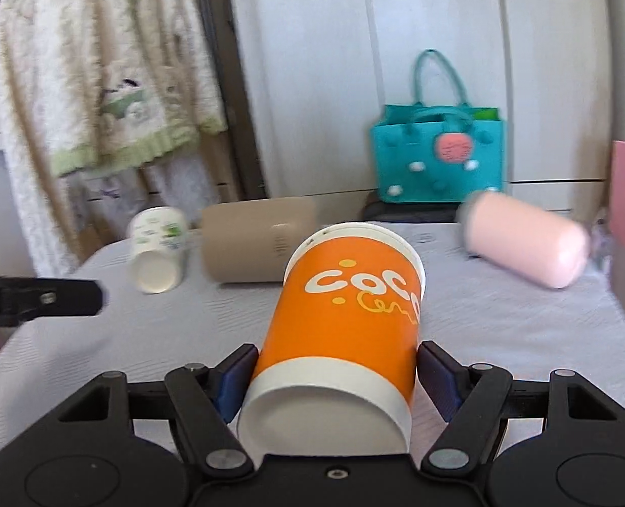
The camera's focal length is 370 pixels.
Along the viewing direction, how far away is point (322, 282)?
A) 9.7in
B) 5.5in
B
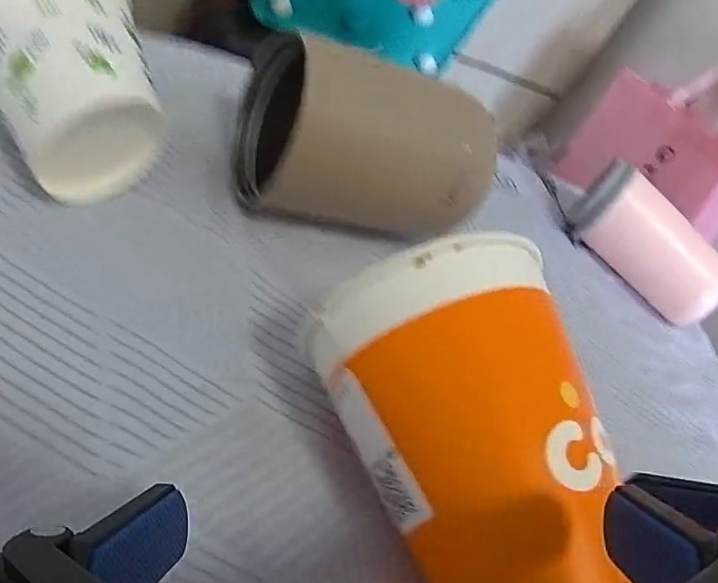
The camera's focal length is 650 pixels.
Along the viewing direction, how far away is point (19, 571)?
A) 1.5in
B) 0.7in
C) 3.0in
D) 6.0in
C
